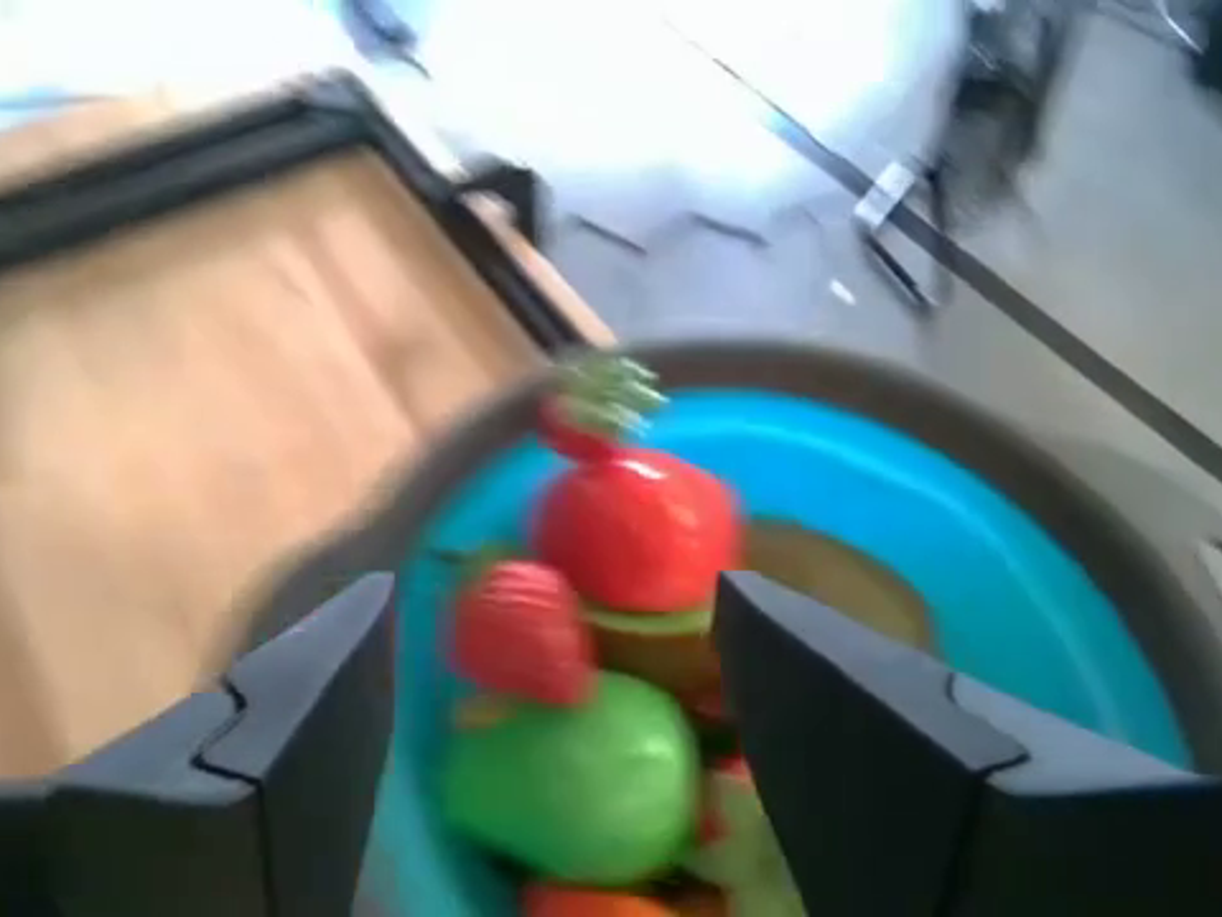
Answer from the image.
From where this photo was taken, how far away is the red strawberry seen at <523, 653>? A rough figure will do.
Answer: about 18 cm
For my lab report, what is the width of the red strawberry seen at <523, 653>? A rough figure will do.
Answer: about 3 cm
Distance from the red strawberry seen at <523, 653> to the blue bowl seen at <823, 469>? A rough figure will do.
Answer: about 11 cm
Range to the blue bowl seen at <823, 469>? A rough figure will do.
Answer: about 24 cm
